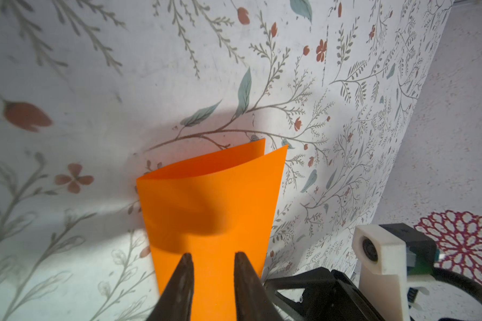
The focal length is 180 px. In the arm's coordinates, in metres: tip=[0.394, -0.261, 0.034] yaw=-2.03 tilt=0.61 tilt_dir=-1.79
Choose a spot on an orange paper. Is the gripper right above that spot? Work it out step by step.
Orange paper: pixel (208, 198)
Going straight down, the gripper lands at: (192, 236)
Offset right in the image ≈ 0.011 m
Offset up in the image ≈ 0.022 m
Image right, in the arm's axes = (cos(yaw), sin(yaw)) = (cos(-2.03), sin(-2.03)) = (-0.443, -0.896)
Image up, in the arm's axes = (-sin(yaw), cos(yaw)) = (0.896, -0.443)
Move = offset right × image right + offset up × image up = 0.011 × (-0.443, -0.896) + 0.022 × (0.896, -0.443) = (0.015, -0.020) m
Target = tip + move = (0.394, -0.261) + (0.015, -0.020) = (0.409, -0.281) m
Distance to move = √(0.015² + (-0.020)²) = 0.025 m
Lined up (within 0.02 m)? 0.025 ≥ 0.02, so no
